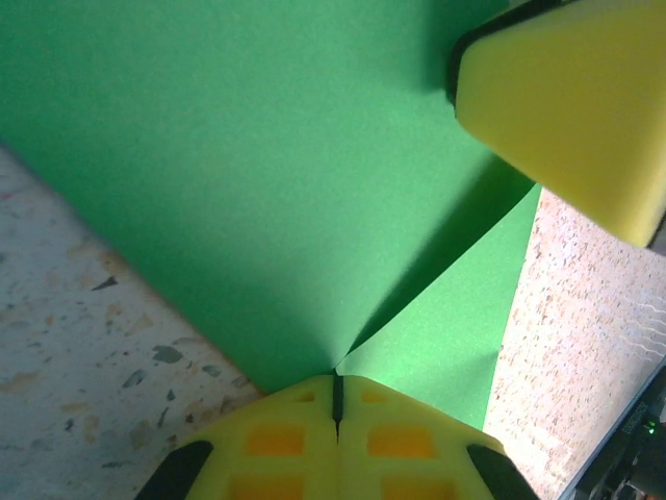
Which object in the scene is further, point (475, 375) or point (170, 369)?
point (475, 375)

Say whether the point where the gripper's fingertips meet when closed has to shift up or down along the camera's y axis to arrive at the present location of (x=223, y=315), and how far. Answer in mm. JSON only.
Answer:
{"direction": "up", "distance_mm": 23}

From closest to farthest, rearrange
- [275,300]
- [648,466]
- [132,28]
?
[132,28]
[275,300]
[648,466]

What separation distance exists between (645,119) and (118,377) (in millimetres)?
83

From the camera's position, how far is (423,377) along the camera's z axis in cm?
11.5

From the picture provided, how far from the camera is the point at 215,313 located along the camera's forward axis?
69mm

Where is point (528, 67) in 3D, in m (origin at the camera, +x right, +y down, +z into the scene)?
(0.030, -0.028, 0.062)

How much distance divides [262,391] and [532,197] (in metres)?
0.099

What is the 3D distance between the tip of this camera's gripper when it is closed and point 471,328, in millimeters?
53

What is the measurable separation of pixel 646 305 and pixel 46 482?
0.347m

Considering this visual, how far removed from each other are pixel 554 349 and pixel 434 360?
0.336ft

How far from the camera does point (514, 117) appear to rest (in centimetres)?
6.8

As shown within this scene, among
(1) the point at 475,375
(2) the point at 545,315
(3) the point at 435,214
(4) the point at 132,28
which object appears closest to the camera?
(4) the point at 132,28

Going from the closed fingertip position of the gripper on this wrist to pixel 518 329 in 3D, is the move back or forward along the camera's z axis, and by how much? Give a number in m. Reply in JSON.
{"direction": "forward", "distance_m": 0.061}

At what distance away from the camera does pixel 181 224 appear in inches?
2.40

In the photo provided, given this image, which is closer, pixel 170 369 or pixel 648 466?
pixel 170 369

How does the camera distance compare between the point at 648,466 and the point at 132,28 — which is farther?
the point at 648,466

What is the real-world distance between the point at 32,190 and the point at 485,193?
3.80 inches

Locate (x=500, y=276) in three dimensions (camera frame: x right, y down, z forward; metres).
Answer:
(0.052, 0.008, 0.127)

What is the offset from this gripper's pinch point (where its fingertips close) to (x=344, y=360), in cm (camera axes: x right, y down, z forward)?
(0.1, -0.9, 0.0)

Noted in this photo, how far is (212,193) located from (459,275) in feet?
0.244

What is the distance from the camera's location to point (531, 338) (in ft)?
0.540

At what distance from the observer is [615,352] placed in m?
0.265

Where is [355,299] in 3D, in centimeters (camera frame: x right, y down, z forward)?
(0.5, 1.1, 8.8)

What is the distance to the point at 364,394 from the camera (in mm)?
80

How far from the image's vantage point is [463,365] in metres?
0.128

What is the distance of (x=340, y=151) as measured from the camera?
0.075m
